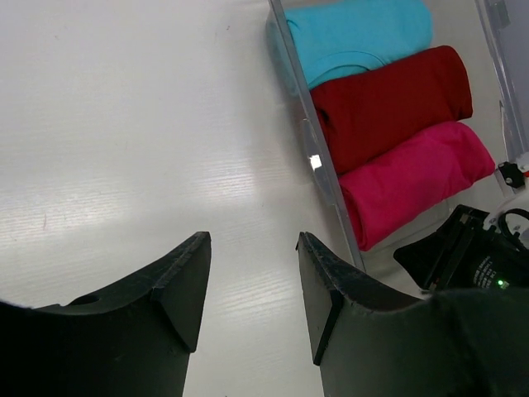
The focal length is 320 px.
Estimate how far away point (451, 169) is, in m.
0.42
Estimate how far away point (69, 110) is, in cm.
33.0
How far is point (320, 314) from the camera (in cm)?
9.3
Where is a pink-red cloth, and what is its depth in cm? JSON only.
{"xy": [441, 161], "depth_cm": 41.8}
